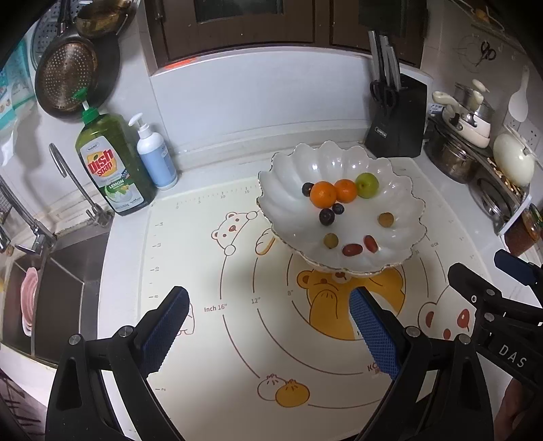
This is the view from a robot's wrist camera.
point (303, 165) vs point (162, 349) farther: point (303, 165)
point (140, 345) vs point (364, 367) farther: point (364, 367)
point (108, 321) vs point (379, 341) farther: point (108, 321)
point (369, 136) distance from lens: 0.468 m
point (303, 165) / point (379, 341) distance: 0.361 m
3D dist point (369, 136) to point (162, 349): 0.589 m
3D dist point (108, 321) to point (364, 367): 0.408 m
